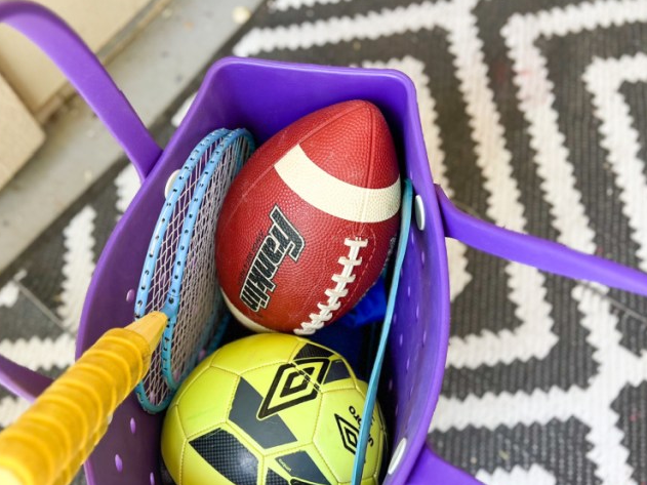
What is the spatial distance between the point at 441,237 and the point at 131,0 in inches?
28.9

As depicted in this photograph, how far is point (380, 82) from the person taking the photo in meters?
0.76

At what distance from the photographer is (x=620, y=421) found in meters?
0.99

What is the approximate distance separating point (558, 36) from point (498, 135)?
197 mm

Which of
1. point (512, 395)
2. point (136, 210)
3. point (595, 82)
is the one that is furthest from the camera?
point (595, 82)

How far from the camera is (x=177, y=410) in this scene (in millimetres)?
766

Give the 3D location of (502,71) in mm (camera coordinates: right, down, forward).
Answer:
(266, -253, 1209)

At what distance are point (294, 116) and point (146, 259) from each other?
232 mm

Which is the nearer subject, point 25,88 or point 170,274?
point 170,274

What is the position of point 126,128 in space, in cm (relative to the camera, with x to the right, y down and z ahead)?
(-17, -10, 70)

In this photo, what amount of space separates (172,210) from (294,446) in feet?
0.80

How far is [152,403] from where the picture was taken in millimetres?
762

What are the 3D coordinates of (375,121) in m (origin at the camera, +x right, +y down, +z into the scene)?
(0.05, -0.11, 0.74)

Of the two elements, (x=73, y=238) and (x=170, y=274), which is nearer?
(x=170, y=274)

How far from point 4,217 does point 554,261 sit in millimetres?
815

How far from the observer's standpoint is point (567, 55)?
1.21 metres

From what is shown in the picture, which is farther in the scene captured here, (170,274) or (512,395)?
(512,395)

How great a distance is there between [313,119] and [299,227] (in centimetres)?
11

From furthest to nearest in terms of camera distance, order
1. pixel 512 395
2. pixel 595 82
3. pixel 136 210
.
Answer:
pixel 595 82
pixel 512 395
pixel 136 210

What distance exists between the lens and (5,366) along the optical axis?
0.54 meters

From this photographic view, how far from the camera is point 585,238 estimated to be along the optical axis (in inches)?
42.9

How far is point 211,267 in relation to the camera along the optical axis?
83 cm

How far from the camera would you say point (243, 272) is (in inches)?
30.8
